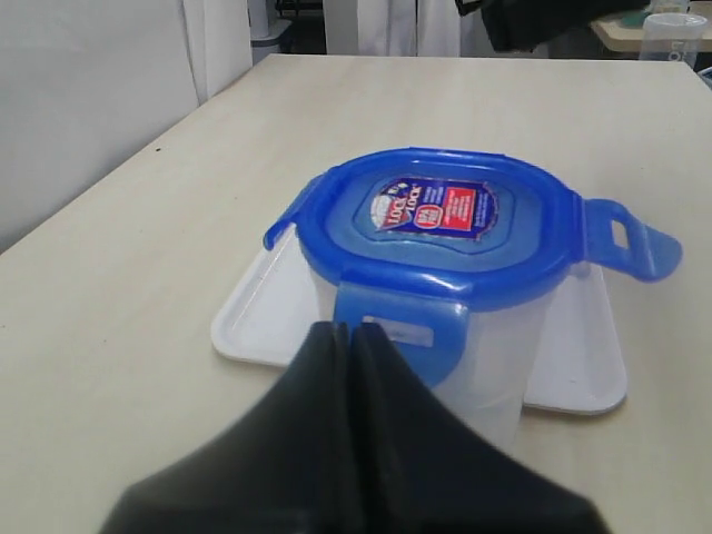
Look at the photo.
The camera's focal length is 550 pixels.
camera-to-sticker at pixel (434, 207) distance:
16.5 centimetres
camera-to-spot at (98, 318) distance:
39.7 centimetres
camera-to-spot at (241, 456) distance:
6.6 centimetres
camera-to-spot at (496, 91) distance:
75.0 centimetres
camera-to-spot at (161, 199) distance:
54.3 centimetres
